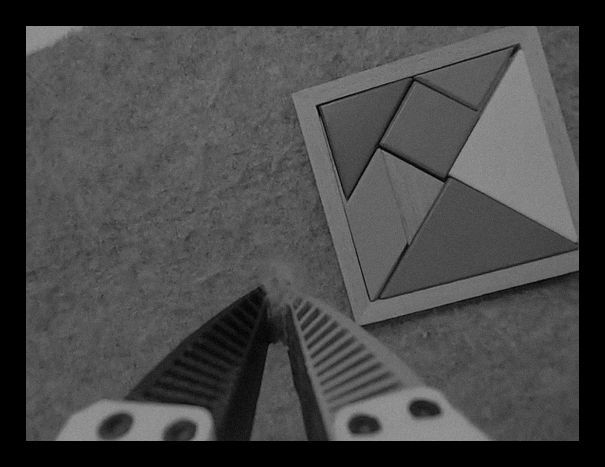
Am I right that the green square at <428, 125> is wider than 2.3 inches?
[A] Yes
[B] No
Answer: [B] No
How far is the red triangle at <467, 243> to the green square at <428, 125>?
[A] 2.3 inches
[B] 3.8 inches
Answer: [A] 2.3 inches
